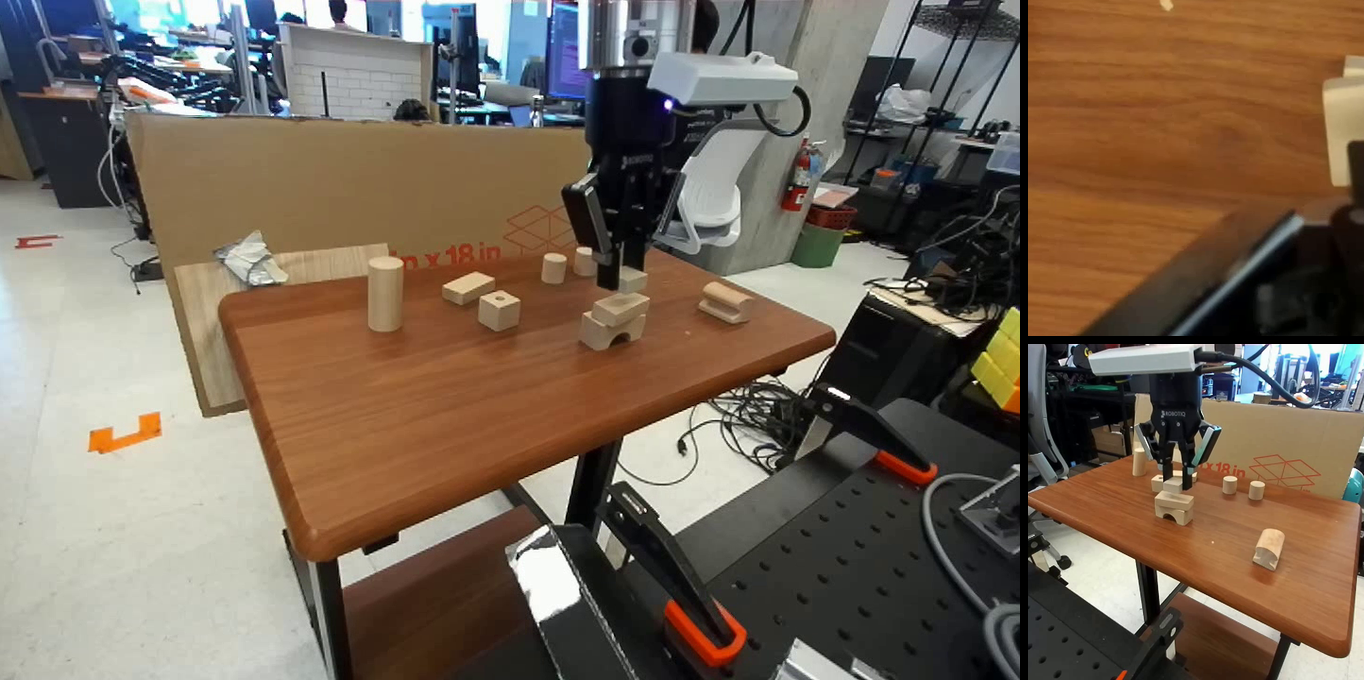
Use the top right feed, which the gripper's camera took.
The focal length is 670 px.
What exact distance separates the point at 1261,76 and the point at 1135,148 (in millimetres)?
53

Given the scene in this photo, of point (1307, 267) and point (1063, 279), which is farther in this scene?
point (1063, 279)

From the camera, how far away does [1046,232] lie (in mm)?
265

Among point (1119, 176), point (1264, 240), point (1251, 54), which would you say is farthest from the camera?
point (1119, 176)

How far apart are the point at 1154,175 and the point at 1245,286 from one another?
0.470ft

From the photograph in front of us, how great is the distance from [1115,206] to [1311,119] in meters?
0.08

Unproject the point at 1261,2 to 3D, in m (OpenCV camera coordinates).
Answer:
(0.021, -0.055, 0.222)

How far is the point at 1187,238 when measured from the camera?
0.25m

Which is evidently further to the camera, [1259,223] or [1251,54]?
[1251,54]

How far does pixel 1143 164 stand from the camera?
249 mm

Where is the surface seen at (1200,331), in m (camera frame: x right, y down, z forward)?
(0.001, 0.023, 0.099)

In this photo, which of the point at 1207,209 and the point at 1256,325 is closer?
the point at 1256,325

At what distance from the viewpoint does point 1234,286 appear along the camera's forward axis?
107mm

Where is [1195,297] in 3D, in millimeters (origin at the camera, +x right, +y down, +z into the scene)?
(0, 19, 105)

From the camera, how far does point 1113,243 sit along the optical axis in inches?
10.24

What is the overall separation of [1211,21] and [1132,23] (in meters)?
0.03

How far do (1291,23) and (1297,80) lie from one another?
19 millimetres

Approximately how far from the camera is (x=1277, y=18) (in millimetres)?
222

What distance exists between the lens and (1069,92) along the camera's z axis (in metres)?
0.25

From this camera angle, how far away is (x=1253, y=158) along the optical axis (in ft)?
0.78

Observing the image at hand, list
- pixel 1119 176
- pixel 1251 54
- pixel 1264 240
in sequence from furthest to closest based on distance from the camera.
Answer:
1. pixel 1119 176
2. pixel 1251 54
3. pixel 1264 240

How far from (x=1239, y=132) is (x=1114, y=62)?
0.161 feet

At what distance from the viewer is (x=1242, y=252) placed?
0.12 meters
